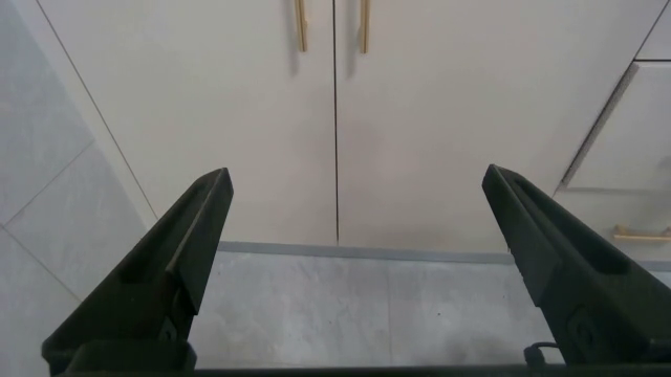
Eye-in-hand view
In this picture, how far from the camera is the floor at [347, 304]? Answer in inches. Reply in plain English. It's 30.5 inches away.
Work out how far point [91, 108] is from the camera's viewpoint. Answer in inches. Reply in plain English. Looks like 22.1 inches.
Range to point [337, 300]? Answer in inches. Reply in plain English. It's 30.7 inches away.
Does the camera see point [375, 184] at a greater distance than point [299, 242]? No.
